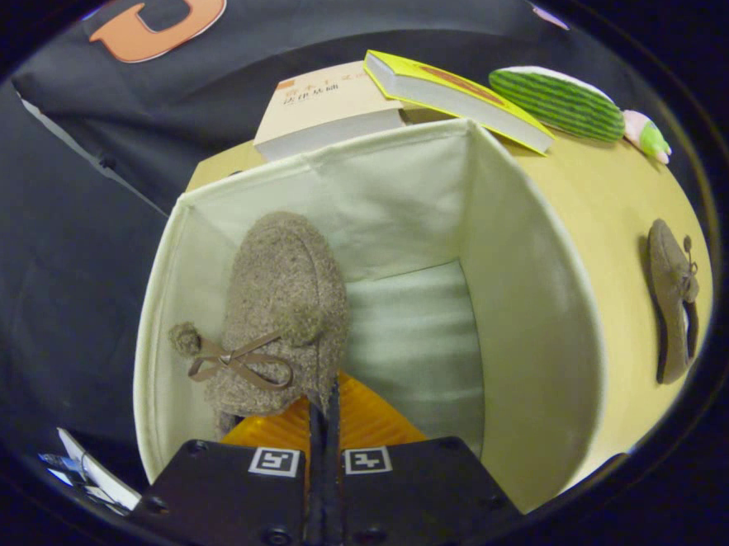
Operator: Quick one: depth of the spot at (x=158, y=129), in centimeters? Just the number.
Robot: 40.8
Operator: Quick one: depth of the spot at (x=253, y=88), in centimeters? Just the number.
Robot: 39.5
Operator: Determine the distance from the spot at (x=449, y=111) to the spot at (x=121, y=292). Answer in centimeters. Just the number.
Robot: 88.9
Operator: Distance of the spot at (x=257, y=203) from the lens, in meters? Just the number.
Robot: 0.155
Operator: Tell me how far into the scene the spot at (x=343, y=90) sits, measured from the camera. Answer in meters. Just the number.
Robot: 0.262
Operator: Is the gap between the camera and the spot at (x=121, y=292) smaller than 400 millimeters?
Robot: no
